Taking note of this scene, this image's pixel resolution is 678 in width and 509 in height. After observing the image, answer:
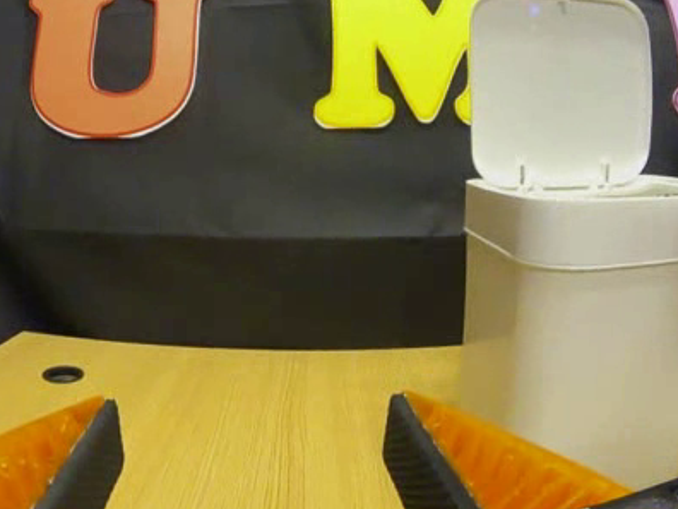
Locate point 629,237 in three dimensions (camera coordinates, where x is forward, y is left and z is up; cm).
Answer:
(27.5, -16.2, 0.5)

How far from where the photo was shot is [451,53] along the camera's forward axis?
0.72 meters

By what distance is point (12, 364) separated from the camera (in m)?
0.60

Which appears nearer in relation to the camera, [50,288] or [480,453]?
[480,453]

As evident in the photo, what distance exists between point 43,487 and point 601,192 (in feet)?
1.58

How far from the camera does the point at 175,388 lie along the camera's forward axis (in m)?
0.58

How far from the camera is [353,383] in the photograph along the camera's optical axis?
0.62 m

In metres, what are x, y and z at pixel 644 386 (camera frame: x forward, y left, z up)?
(0.307, -0.199, -0.102)

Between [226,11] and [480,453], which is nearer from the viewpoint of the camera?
[480,453]

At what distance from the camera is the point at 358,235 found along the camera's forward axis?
2.418ft

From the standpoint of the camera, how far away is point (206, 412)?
530 millimetres

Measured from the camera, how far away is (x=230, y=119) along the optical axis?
0.70 meters

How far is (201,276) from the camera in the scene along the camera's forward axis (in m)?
0.72

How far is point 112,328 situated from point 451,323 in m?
0.48

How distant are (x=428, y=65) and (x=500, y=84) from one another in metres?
0.31

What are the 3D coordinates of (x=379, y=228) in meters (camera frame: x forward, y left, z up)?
(0.740, -0.055, 0.039)

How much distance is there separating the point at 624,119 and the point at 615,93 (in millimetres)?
28

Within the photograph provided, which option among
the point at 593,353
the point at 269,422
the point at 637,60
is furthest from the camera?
the point at 269,422

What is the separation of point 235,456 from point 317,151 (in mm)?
457

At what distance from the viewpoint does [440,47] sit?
71.9 centimetres

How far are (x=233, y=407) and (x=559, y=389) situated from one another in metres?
0.35

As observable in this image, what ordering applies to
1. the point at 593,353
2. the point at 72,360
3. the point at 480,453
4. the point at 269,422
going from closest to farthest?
the point at 480,453 < the point at 593,353 < the point at 269,422 < the point at 72,360

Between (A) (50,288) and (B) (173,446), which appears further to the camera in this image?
(A) (50,288)
